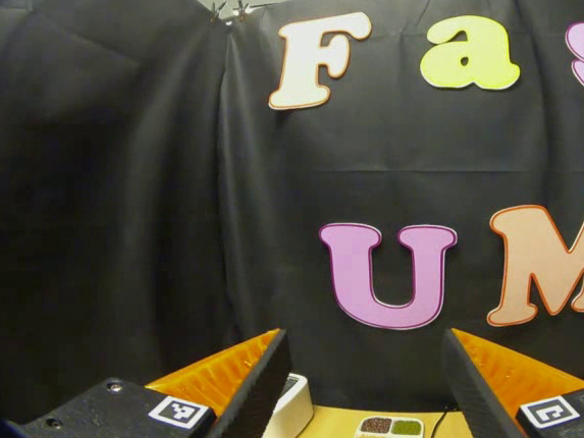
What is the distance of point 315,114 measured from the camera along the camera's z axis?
704 mm

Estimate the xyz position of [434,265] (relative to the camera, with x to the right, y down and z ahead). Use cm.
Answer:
(27.5, 10.9, 59.1)

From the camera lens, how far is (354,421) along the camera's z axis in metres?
0.690

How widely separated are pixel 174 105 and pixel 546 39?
2.941 ft

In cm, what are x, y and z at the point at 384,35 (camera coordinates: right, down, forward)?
(20.1, -50.0, 64.2)

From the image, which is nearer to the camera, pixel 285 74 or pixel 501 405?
pixel 501 405

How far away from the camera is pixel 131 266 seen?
0.571m

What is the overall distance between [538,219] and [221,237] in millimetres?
736

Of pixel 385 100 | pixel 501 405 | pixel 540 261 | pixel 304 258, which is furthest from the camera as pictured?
pixel 304 258

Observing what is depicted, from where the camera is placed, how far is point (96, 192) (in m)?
0.516

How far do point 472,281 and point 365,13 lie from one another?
2.579 feet

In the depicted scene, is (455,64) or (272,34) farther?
(272,34)

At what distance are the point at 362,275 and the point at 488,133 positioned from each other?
42.0cm

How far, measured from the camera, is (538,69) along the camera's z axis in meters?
0.475

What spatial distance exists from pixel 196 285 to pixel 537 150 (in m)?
0.811

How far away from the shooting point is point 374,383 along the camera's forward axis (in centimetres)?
71.5

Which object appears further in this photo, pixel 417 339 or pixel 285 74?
pixel 285 74

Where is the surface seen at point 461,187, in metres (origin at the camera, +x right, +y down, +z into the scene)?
(0.321, -0.064, 0.559)

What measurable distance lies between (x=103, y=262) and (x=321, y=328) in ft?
1.650

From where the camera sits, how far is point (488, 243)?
0.547m

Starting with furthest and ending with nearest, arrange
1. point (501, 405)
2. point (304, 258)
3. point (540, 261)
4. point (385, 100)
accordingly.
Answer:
point (304, 258), point (385, 100), point (540, 261), point (501, 405)

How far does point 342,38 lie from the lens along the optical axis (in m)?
0.687

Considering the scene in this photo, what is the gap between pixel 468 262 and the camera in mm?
568
